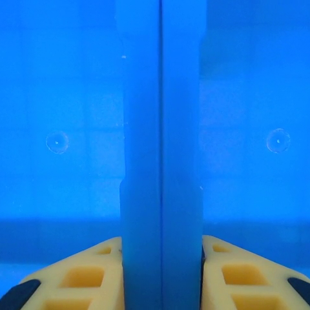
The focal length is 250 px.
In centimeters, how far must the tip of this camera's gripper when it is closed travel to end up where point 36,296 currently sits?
4.7

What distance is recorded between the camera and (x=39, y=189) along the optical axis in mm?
170

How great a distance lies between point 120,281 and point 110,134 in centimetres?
11.0

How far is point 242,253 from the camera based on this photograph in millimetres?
71

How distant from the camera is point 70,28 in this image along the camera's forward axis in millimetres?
153

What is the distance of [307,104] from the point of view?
6.15 inches

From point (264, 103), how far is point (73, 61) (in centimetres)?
12.1

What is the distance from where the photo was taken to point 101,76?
6.18 inches

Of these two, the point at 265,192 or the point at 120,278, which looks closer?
the point at 120,278

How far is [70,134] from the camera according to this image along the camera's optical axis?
16.3 cm

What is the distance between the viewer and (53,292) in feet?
0.18

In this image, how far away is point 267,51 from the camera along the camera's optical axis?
0.498 feet

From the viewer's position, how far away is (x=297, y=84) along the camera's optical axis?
0.15 m

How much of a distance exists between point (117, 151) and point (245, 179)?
8.5 cm

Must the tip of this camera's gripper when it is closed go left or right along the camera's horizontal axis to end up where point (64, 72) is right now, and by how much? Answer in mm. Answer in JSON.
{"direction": "left", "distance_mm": 59}

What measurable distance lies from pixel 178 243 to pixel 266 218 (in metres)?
0.13

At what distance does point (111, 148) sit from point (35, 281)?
0.356 feet

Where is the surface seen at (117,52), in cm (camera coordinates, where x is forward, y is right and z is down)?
(15.4, -2.3, -6.2)

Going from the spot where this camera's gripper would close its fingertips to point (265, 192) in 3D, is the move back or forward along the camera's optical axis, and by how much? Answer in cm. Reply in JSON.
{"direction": "forward", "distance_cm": 7.3}

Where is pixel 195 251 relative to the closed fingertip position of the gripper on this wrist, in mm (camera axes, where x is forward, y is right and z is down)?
(-28, 8, -11)

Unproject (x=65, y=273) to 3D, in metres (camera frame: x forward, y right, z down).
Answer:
(0.063, -0.022, 0.030)

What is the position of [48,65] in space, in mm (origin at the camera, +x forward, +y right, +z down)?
(157, -66, -55)

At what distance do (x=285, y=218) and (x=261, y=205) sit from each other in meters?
0.02

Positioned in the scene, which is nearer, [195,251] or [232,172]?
[195,251]

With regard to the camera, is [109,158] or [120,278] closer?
[120,278]
